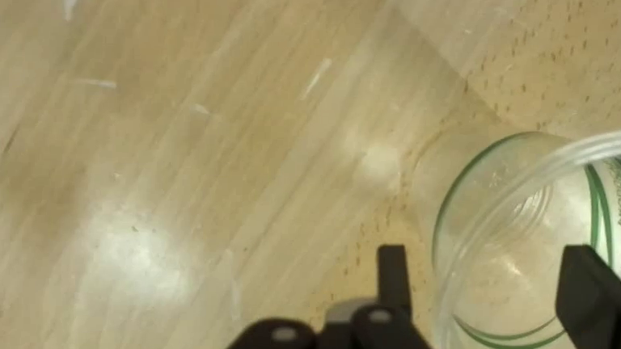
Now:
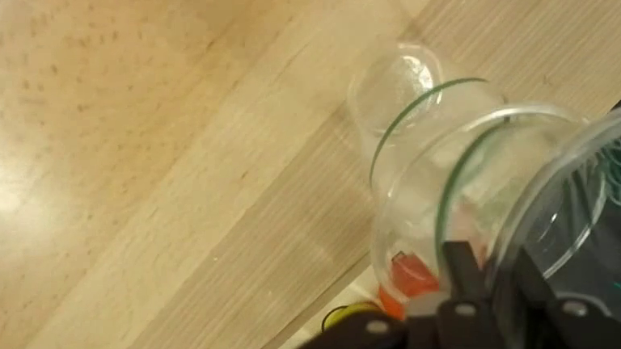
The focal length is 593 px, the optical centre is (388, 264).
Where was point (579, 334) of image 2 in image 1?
on the gripper
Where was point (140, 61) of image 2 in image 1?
[592, 74]
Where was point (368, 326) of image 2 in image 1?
on the gripper
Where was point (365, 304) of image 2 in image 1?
out of view
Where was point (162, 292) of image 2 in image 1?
hidden
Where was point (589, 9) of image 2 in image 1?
out of view
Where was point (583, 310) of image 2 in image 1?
on the gripper
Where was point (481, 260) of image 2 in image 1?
moved
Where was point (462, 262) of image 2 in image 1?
on the gripper
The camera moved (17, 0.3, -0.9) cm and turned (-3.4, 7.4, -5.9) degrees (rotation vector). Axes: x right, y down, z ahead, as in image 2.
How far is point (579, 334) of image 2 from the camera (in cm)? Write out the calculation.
Same point in image 1: it moves with the camera, so can't triangulate
Depth ~ 11.8 cm
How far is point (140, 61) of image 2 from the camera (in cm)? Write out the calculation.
Same point in image 1: (592, 74)
Lens distortion: small
With the camera's turn undone = (592, 74) rotated by (3.4, -7.4, 5.9) degrees = (532, 60)
Disparity in x = 532 - 140 = 392 px
Pixels from centre = 532 - 388 = 144 px
Depth = (focal length * move right - pixels from centre * move ahead) / disparity = (593 * 17 - 144 * (-0.9)) / 392 = (10081 - (-129.6)) / 392 = 10210.6 / 392 = 26.0 cm
